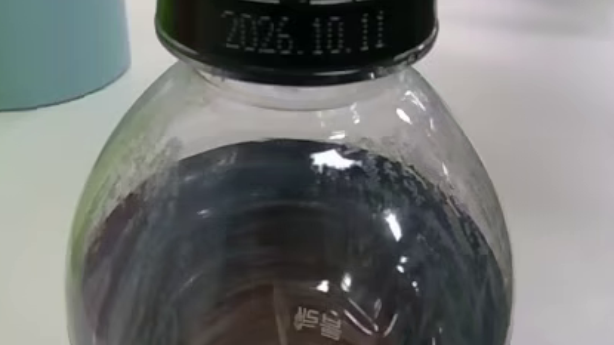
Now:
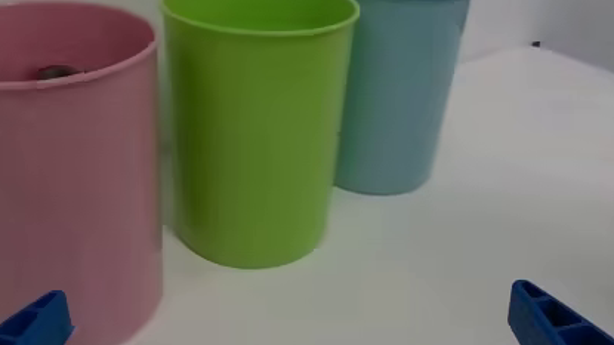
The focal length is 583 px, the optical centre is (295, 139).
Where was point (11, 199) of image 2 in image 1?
out of view
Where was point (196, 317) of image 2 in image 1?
out of view
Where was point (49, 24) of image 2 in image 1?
out of view
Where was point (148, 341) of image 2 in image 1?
out of view
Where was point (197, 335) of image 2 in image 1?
out of view
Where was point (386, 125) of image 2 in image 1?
out of view
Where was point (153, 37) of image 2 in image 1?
out of view
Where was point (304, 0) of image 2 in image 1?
out of view
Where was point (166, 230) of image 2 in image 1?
out of view
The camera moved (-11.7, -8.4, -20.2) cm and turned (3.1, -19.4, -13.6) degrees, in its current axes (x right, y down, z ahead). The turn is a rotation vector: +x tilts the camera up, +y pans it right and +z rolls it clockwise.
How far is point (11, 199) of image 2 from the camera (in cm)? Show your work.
Match in image 1: out of view, so can't triangulate
Depth ≈ 34.4 cm
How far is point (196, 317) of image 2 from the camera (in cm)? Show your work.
Match in image 1: out of view, so can't triangulate
Depth ≈ 46.7 cm
